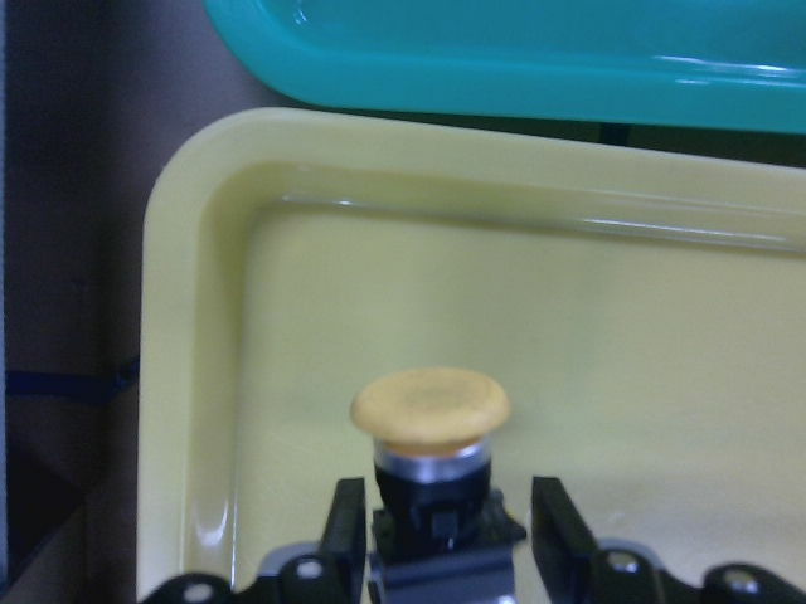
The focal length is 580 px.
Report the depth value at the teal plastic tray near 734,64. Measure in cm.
19.7
